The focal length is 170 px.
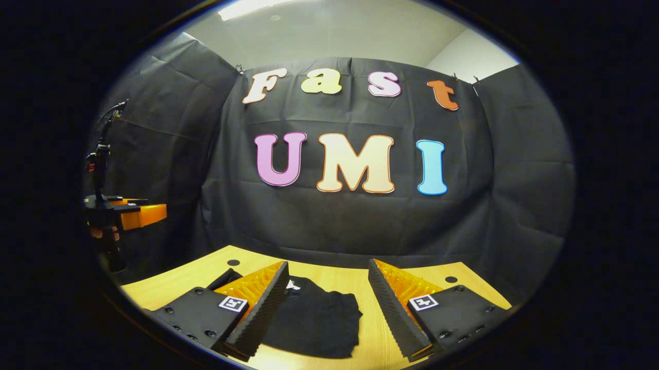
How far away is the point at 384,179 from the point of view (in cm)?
72.7

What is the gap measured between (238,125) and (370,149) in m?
0.774

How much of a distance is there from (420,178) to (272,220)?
0.771 meters

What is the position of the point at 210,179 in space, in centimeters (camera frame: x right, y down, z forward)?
(-70.3, -15.3, 85.0)

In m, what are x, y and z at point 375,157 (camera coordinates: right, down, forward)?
(0.223, -0.226, 0.725)

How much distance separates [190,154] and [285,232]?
0.753 meters

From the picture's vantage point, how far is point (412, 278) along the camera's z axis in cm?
9.3

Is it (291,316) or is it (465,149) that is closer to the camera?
(291,316)

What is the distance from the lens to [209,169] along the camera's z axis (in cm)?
84.6

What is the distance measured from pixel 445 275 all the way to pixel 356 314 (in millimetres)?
385

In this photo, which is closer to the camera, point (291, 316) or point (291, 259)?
point (291, 316)

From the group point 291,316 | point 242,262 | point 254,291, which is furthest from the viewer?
point 242,262

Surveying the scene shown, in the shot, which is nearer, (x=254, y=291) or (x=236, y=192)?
(x=254, y=291)

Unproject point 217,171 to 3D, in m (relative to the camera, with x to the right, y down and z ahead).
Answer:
(-0.656, -0.204, 0.855)

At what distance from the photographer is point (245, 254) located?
26.28 inches

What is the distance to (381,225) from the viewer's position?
0.759 m

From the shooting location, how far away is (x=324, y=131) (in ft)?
2.498

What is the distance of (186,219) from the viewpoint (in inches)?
28.71

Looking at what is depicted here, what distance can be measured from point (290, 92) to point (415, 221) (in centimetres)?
104.4

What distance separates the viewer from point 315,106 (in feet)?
2.513

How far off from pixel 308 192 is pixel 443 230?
2.378 ft

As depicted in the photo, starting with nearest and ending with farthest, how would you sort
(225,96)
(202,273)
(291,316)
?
(291,316) < (202,273) < (225,96)

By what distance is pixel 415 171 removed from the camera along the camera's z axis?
0.700m
